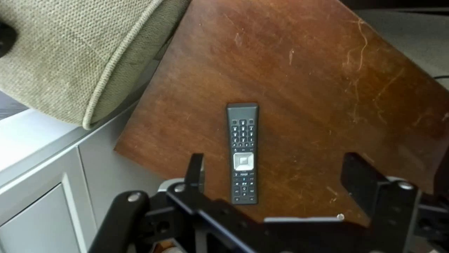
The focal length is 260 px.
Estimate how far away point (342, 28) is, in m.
0.381
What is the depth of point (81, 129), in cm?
40.4
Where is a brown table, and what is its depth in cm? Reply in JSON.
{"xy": [298, 88], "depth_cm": 41.0}
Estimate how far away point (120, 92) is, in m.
0.350
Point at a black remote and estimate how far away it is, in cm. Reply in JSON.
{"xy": [244, 140], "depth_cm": 43.2}
